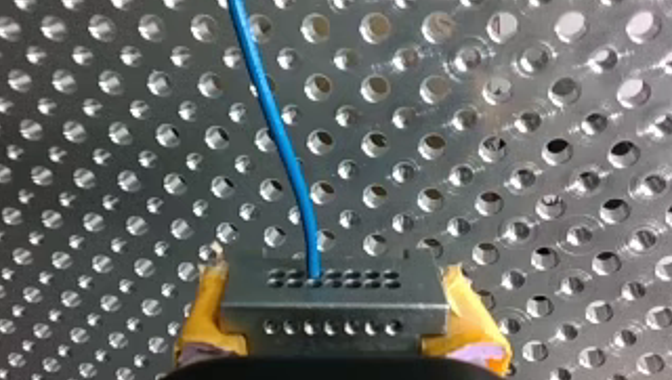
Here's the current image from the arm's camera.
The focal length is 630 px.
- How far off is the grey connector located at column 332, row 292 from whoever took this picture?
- 4.5 inches
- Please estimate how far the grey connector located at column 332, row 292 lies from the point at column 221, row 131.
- 5.4 inches
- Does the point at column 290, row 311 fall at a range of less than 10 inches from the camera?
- Yes
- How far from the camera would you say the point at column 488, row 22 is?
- 7.9 inches
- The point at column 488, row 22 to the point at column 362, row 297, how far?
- 4.8 inches
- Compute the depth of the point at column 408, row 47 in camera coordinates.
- 8.2 inches
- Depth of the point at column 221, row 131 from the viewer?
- 9.4 inches
